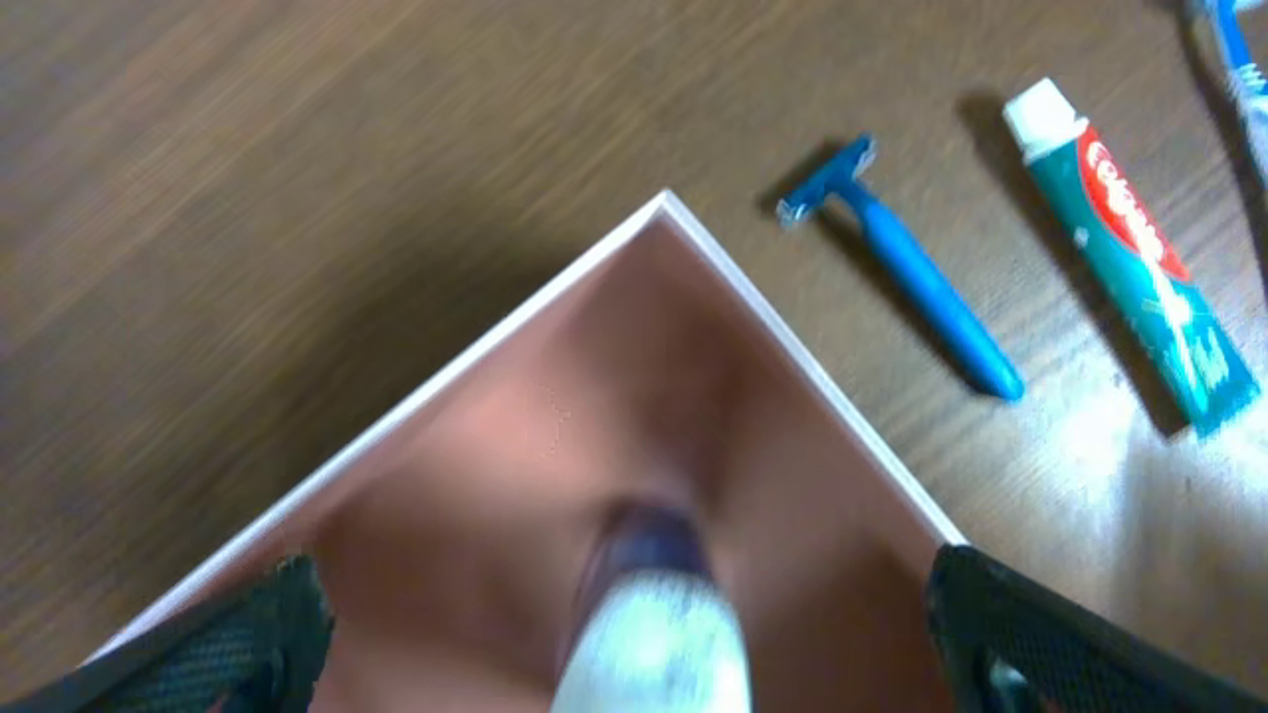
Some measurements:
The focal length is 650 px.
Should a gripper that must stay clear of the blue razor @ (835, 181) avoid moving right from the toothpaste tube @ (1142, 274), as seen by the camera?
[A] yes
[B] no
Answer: B
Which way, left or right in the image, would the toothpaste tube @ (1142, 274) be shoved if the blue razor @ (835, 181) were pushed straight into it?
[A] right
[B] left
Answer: A
